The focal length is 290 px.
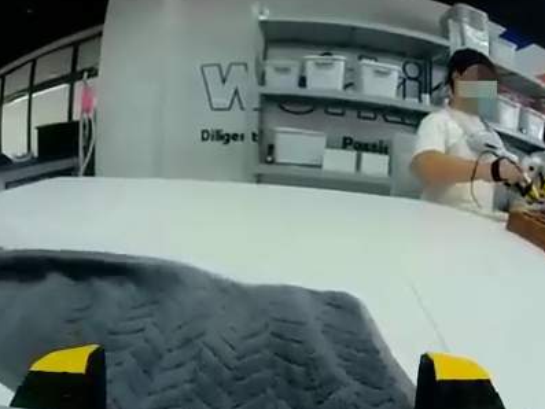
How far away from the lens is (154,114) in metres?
2.521

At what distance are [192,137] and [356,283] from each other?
2.573 m

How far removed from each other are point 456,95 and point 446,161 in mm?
399

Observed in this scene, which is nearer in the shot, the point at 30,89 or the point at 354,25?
the point at 354,25

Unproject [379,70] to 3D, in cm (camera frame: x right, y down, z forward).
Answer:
(75.2, -93.4, 177.3)

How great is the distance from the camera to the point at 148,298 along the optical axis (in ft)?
0.751

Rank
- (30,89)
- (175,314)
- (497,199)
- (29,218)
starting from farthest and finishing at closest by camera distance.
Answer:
1. (30,89)
2. (497,199)
3. (29,218)
4. (175,314)

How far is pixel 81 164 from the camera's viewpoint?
96.16 inches

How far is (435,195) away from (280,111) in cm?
184.1

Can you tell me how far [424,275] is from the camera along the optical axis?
33.4 centimetres

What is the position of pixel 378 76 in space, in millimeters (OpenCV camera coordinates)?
(742, -896, 1790)

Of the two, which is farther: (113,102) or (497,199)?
(113,102)

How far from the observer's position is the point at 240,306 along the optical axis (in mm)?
235

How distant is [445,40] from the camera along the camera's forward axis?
5.467ft

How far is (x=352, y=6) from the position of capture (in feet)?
7.359

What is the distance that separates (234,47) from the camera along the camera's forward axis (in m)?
2.428

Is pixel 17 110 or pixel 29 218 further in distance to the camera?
pixel 17 110

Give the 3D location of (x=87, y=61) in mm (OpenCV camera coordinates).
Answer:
(-2431, -1994, 2972)

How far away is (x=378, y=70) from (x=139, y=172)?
2297 mm

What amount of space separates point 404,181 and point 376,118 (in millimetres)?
1358

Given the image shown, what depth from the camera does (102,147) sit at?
8.390ft

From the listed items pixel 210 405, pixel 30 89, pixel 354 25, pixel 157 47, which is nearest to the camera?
pixel 210 405

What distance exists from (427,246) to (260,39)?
7.732 feet
